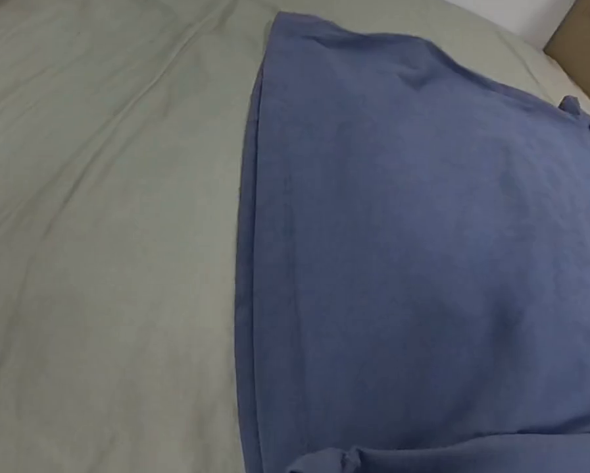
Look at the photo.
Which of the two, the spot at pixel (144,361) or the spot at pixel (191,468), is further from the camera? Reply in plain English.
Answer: When the spot at pixel (144,361) and the spot at pixel (191,468) are compared by camera distance, the farther is the spot at pixel (144,361).
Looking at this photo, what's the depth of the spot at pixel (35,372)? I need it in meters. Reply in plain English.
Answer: The camera sees the spot at pixel (35,372) at a depth of 0.118 metres.
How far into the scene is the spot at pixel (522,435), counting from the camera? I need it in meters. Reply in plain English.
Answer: The z-distance from the camera to the spot at pixel (522,435) is 0.132 metres.
